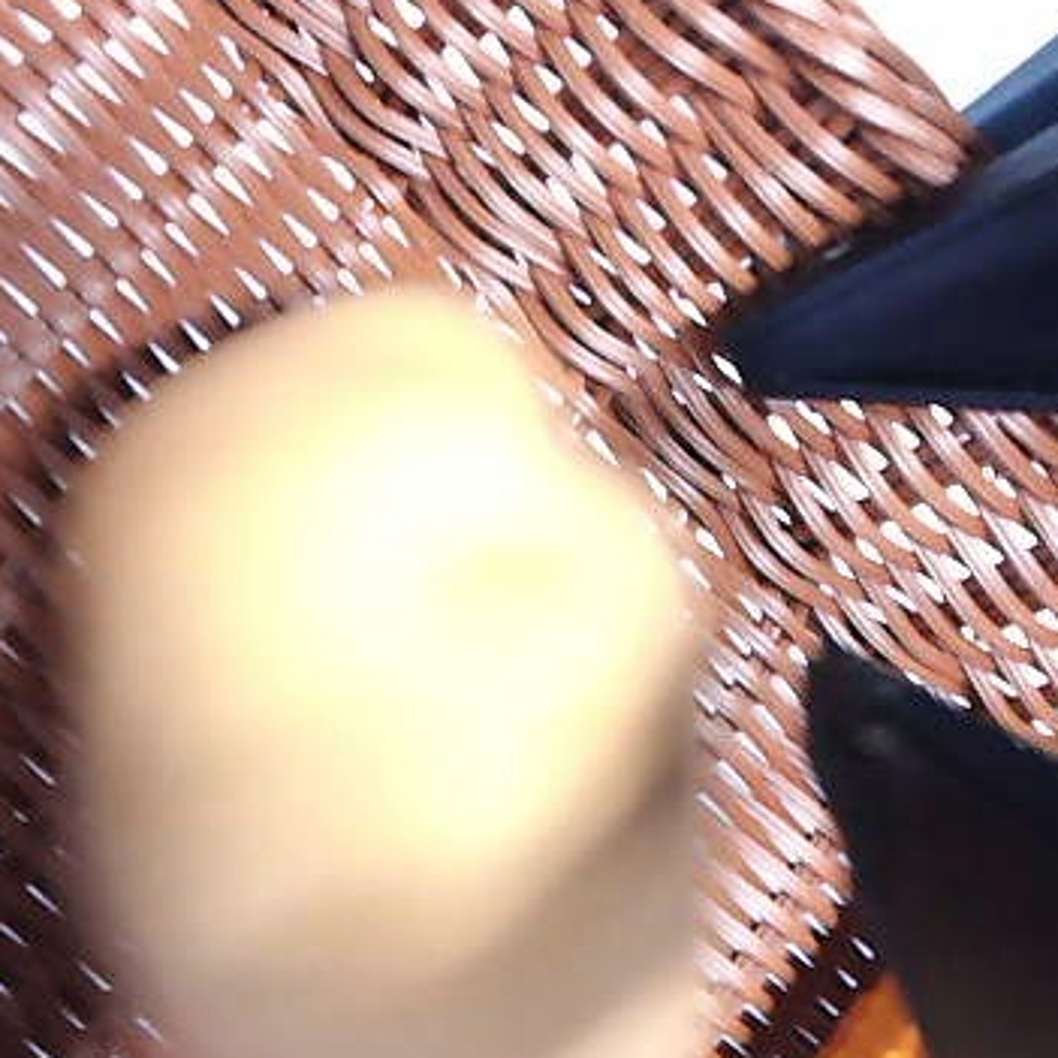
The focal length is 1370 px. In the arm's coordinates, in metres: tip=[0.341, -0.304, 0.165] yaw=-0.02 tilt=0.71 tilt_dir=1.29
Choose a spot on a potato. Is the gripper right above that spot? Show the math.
Potato: pixel (387, 628)
Where the gripper would land: (340, 716)
Offset right in the image ≈ 0.006 m
Offset up in the image ≈ 0.010 m
Image right, in the arm's axes = (cos(yaw), sin(yaw)) = (cos(-0.02), sin(-0.02)) = (1.000, -0.020)
Image up, in the arm's axes = (-sin(yaw), cos(yaw)) = (0.020, 1.000)
Move = offset right × image right + offset up × image up = 0.006 × (1.000, -0.020) + 0.010 × (0.020, 1.000) = (0.006, 0.010) m
New position = tip + move = (0.341, -0.304) + (0.006, 0.010) = (0.347, -0.294) m
Distance to move = √(0.006² + 0.010²) = 0.012 m
Lined up (within 0.02 m)? 0.012 < 0.02, so yes
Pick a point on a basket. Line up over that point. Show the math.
Basket: pixel (480, 40)
Where the gripper would land: (340, 716)
Offset right in the image ≈ 0.023 m
Offset up in the image ≈ 0.099 m
Image right, in the arm's axes = (cos(yaw), sin(yaw)) = (cos(-0.02), sin(-0.02)) = (1.000, -0.020)
Image up, in the arm's axes = (-sin(yaw), cos(yaw)) = (0.020, 1.000)
Move = offset right × image right + offset up × image up = 0.023 × (1.000, -0.020) + 0.099 × (0.020, 1.000) = (0.025, 0.099) m
New position = tip + move = (0.341, -0.304) + (0.025, 0.099) = (0.366, -0.205) m
Distance to move = √(0.025² + 0.099²) = 0.102 m
Lined up already (within 0.02 m)? 0.102 ≥ 0.02, so no
